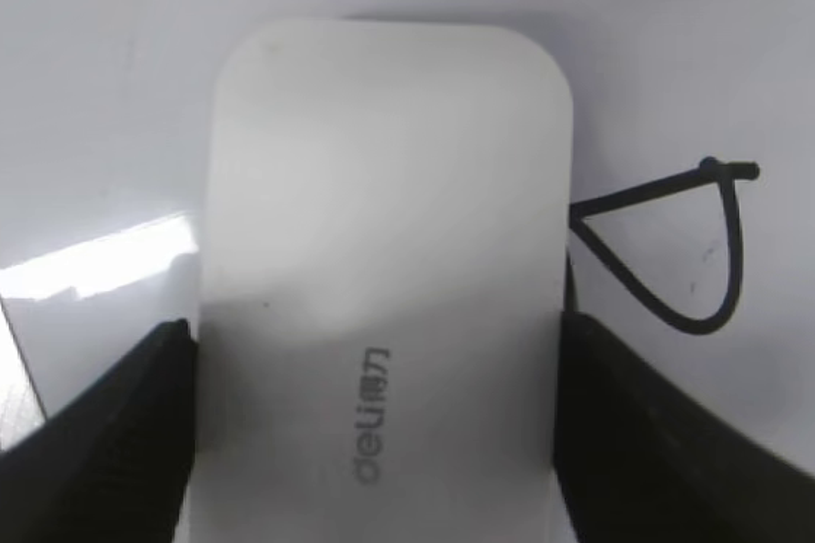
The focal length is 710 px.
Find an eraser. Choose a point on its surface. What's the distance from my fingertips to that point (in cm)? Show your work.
Where the fingertips would meet: pixel (373, 364), depth ≈ 12.1 cm
Eraser: pixel (380, 315), depth ≈ 11.0 cm
Forward = object depth − fingertip depth = 11.0 − 12.1 = -1.1 cm
Right of the fingertips ≈ 0.1 cm
Down from the fingertips ≈ -1.0 cm
Straight-line distance = √(forward² + right² + down²) = √((-1.1)² + 0.1² + (-1.0)²) = 1.5 cm
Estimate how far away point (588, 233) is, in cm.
16.0
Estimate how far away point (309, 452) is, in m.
0.109
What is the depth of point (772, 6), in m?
0.159
